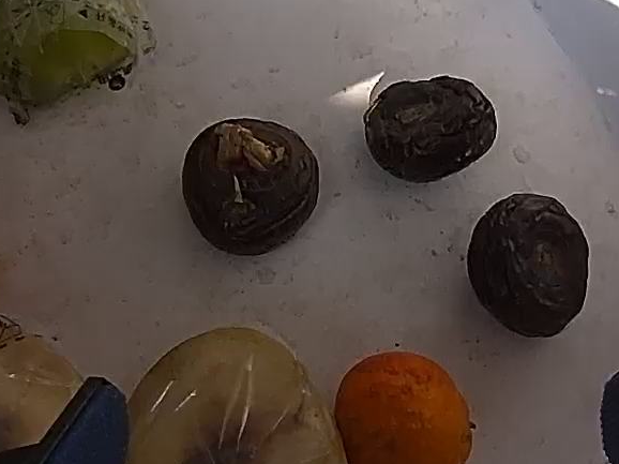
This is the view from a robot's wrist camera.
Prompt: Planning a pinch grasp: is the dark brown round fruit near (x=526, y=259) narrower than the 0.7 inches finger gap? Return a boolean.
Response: false

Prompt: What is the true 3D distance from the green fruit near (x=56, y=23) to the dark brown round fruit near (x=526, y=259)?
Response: The direct distance between the green fruit near (x=56, y=23) and the dark brown round fruit near (x=526, y=259) works out to 6.0 inches.

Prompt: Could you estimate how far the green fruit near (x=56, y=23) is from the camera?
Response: The camera is separated from the green fruit near (x=56, y=23) by 7.0 inches.

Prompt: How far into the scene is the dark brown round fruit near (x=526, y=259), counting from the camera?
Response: The distance from the camera to the dark brown round fruit near (x=526, y=259) is 7.0 inches.

